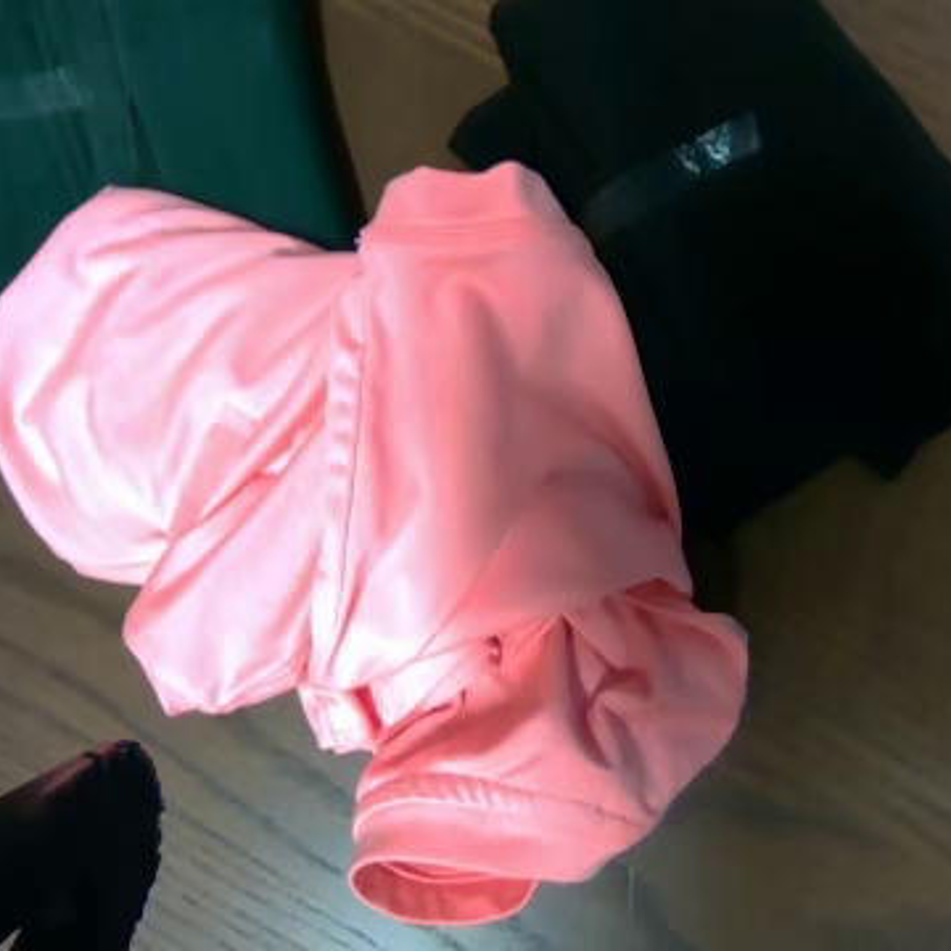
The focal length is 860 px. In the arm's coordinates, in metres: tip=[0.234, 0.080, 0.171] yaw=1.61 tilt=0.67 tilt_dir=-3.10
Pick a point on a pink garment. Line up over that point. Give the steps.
Pink garment: pixel (357, 453)
Spot straight below the gripper: (541, 712)
Gap right in the picture ≈ -0.048 m
Gap up in the picture ≈ 0.066 m
Picture right, in the arm's axes = (cos(yaw), sin(yaw)) = (cos(1.61), sin(1.61)) = (-0.039, 0.999)
Picture up, in the arm's axes = (-sin(yaw), cos(yaw)) = (-0.999, -0.039)
Move = gap right × picture right + gap up × picture up = -0.048 × (-0.039, 0.999) + 0.066 × (-0.999, -0.039) = (-0.064, -0.051) m
New position = tip + move = (0.234, 0.080) + (-0.064, -0.051) = (0.170, 0.029) m
Distance to move = √((-0.064)² + (-0.051)²) = 0.082 m
Lined up before the move (within 0.02 m)? 0.082 ≥ 0.02, so no
